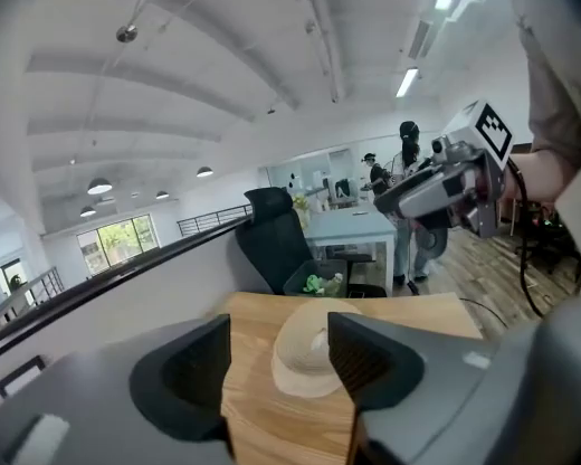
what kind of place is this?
It's an indoor workspace with white walls, desks and ceiling lights.

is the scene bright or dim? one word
Bright

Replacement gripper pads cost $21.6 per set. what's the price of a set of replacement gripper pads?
$21.6 per set

What's the z-distance of the beige hat at <301, 357> from the camera?
About 0.27 m

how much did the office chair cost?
Can't tell the chair's price from a photo.

